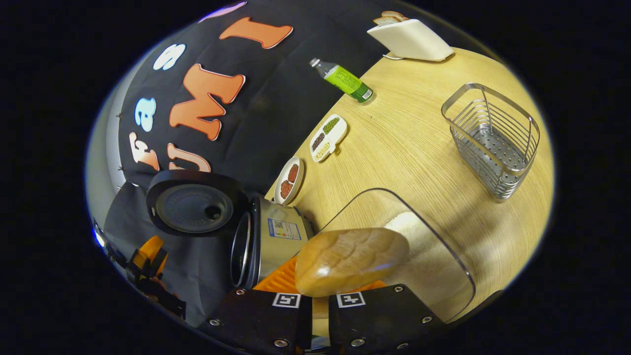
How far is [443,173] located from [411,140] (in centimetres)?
9.4

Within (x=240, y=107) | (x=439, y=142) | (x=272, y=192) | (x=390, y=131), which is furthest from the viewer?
(x=272, y=192)

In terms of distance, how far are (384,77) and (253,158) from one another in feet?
2.27

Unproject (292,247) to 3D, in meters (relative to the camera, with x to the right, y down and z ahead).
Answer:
(-0.039, 0.121, 0.230)

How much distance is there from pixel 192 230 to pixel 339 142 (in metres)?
0.52

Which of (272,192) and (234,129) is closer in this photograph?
(234,129)

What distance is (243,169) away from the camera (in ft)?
2.56

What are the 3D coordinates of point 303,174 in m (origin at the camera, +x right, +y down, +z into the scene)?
(-0.046, -0.024, 0.550)

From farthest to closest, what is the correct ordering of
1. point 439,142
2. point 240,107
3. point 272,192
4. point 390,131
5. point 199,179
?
point 272,192
point 240,107
point 390,131
point 199,179
point 439,142

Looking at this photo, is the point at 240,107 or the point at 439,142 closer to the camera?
the point at 439,142

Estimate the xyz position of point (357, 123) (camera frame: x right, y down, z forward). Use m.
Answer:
(0.111, -0.175, 0.392)

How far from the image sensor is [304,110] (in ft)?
1.98

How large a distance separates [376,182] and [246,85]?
2.007 ft

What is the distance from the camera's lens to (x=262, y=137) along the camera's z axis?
669 millimetres

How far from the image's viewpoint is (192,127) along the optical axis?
51.8 cm

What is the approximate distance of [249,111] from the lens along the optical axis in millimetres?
563

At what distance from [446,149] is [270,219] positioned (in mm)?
310

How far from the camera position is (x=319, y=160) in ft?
1.53

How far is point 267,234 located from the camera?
8.77 inches

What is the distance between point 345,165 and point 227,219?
33.9 centimetres

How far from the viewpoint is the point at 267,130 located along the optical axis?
0.65 meters

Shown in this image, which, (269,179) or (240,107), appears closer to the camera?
(240,107)

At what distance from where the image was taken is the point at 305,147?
645 millimetres
